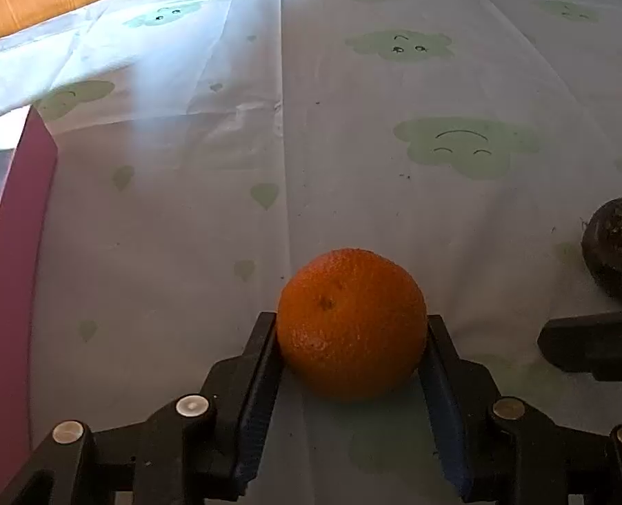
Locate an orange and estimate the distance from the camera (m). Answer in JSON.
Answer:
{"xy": [352, 322], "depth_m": 0.094}

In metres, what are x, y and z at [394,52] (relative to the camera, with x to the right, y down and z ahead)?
(0.048, -0.118, 0.226)

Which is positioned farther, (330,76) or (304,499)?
(330,76)

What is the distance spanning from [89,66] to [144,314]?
20.6 cm

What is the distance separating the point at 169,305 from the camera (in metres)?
0.13

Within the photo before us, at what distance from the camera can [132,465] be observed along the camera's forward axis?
6.9 cm

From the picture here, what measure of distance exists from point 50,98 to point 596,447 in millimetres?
307

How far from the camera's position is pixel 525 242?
14.2 centimetres

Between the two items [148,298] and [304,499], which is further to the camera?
[148,298]

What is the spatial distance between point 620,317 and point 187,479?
0.11 meters

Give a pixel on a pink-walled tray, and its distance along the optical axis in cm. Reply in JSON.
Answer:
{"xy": [7, 287], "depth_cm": 11.6}

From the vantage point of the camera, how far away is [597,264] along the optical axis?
12.3 centimetres

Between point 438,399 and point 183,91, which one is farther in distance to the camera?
point 183,91

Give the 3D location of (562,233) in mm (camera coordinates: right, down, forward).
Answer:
(97, -6, 144)

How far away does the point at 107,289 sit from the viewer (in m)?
0.14

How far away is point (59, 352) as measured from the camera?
0.12 m

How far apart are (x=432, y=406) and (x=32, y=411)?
0.12m

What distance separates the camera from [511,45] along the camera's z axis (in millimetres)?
232

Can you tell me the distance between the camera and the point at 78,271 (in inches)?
5.65
